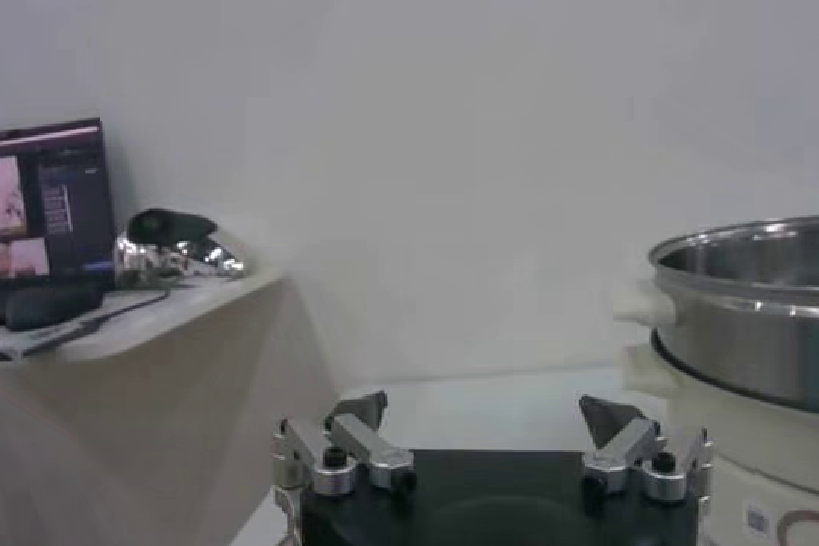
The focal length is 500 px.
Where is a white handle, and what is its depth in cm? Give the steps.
Pixel: (643, 305)
Opposite edges: (613, 303), (674, 303)
Span in the image = 674 - 613 = 61 px
Actual span ≈ 4.5 cm
Depth = focal length * actual span / span in the image = 500 * 4.5 / 61 = 36.9 cm
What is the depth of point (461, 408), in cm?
67.8
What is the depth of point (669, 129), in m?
0.686
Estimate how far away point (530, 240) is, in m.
0.734
